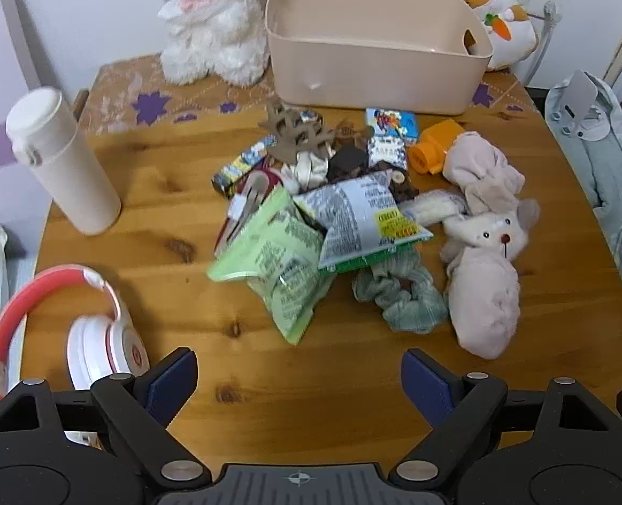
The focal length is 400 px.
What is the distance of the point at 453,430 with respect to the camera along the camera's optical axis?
7.3 cm

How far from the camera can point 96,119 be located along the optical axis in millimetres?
523

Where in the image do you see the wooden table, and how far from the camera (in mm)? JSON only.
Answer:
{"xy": [152, 231], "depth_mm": 436}

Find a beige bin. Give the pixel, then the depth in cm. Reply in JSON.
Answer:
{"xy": [371, 65], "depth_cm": 44.1}

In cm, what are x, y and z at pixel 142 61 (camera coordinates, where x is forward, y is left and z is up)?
(59.5, 29.0, 33.5)

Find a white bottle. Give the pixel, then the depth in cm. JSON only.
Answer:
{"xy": [61, 161], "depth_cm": 32.4}

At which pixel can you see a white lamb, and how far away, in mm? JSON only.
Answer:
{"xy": [210, 12], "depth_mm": 463}

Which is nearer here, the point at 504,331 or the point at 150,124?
the point at 504,331

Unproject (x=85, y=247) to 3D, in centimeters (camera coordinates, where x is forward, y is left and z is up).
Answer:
(42.3, 26.8, 0.8)

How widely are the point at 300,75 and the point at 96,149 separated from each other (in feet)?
0.979

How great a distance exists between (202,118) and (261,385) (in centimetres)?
36.7

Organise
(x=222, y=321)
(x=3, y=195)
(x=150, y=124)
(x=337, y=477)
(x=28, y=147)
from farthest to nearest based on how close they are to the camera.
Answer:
(x=3, y=195) > (x=150, y=124) > (x=222, y=321) > (x=28, y=147) > (x=337, y=477)

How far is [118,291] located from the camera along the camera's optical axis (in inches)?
15.74

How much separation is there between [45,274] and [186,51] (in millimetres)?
370

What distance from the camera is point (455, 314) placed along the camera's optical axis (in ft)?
1.163

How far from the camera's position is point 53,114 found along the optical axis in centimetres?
28.1

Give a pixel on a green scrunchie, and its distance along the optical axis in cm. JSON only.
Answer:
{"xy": [400, 297], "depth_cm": 38.1}

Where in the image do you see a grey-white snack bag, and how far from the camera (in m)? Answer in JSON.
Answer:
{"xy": [363, 215], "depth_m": 0.356}

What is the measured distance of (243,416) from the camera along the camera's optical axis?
34.5 cm

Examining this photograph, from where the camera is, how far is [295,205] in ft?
1.257

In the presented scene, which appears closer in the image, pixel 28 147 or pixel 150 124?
pixel 28 147

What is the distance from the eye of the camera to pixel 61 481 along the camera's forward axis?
0.049 metres

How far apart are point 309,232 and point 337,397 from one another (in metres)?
0.156
